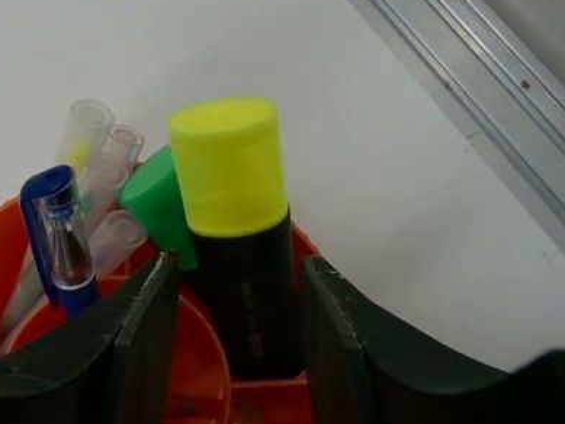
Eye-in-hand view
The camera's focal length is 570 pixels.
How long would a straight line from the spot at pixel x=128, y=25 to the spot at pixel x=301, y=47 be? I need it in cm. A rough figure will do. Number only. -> 10
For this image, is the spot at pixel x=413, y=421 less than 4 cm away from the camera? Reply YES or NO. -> NO
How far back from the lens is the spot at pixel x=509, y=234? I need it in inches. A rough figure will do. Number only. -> 12
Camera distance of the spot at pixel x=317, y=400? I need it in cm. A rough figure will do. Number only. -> 11
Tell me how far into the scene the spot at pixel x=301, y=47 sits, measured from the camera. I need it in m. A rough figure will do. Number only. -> 0.32
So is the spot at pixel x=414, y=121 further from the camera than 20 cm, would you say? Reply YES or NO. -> YES
